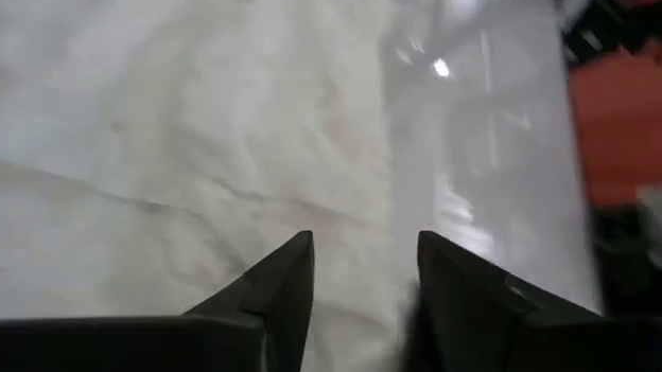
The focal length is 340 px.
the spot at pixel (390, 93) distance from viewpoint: 27.9 cm
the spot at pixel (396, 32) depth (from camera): 30.5 cm
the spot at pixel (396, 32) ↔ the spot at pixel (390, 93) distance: 6.8 cm
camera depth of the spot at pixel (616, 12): 59.1 cm
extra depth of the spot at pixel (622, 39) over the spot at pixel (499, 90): 23.5 cm
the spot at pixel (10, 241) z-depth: 13.5 cm
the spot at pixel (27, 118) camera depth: 15.0 cm
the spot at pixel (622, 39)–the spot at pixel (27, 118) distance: 82.9 cm
